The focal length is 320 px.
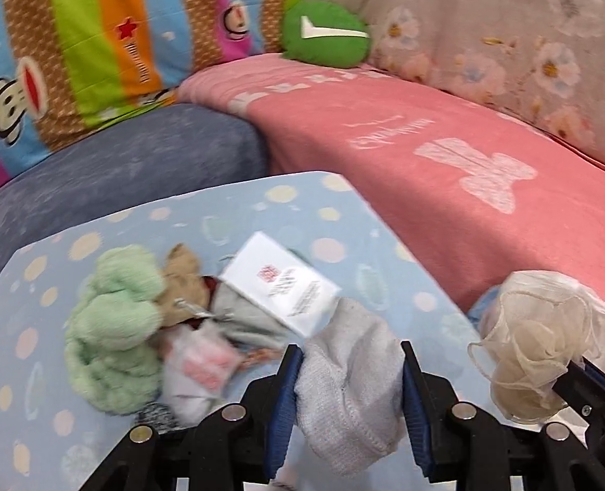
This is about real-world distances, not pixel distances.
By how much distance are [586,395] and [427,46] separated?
1.198m

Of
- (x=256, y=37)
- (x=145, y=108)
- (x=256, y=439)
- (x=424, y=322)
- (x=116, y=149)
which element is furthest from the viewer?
(x=256, y=37)

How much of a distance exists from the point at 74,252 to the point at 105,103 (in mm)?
586

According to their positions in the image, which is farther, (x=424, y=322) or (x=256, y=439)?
(x=424, y=322)

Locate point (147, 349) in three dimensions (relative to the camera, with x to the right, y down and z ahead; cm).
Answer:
(-14.5, 9.1, 26.0)

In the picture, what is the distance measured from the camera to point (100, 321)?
0.218 m

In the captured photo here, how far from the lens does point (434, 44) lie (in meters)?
0.908

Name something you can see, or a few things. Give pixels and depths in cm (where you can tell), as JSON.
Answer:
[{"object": "pink label", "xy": [198, 373], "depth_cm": 25.1}, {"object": "pale grey knitted cloth", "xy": [352, 394]}, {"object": "tan knotted cloth", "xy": [183, 284], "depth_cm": 30.3}, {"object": "grey-blue cushion", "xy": [128, 181], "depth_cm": 59.5}, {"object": "flat white paper packet", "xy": [279, 290], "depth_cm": 33.5}, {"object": "fluffy mint-green towel", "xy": [113, 331], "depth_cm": 21.8}]

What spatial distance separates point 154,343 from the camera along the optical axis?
0.273 m

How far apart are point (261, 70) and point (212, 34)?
8.76 inches

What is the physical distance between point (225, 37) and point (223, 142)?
50.6 centimetres

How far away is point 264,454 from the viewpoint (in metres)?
0.062

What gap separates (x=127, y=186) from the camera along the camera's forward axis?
589 millimetres

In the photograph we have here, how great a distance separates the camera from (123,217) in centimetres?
47.4

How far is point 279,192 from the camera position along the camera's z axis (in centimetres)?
52.4

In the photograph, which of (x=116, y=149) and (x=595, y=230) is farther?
(x=116, y=149)

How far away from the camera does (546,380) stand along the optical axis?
107mm

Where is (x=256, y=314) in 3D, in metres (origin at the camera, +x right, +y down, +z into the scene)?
(-0.047, 0.067, 0.310)
